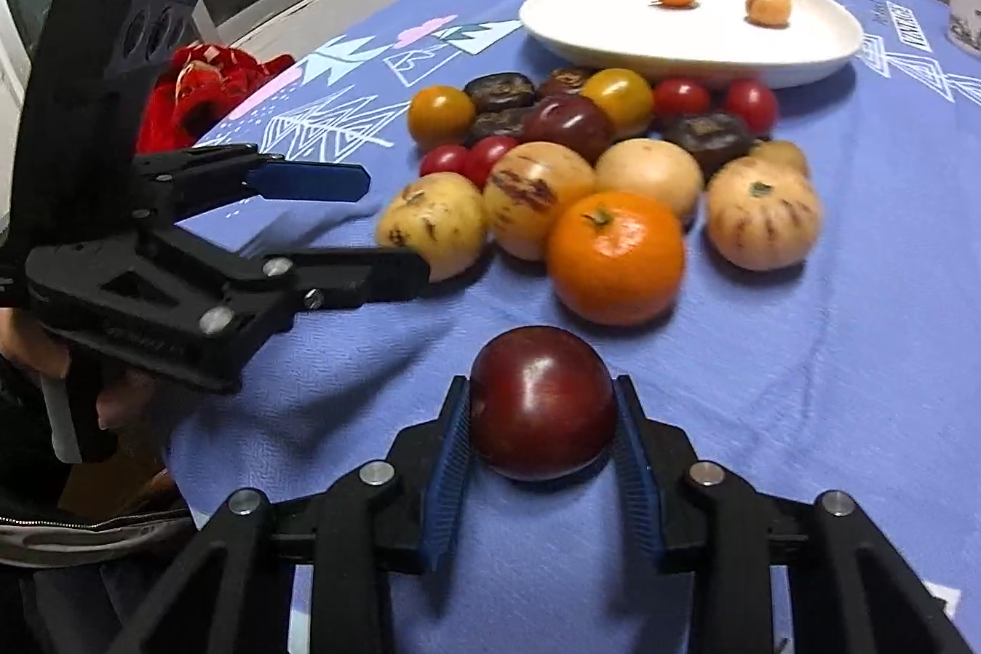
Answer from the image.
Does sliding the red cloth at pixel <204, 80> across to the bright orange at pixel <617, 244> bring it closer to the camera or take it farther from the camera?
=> closer
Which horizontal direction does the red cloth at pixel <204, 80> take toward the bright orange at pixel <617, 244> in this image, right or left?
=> right
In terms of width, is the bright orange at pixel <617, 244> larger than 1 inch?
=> yes
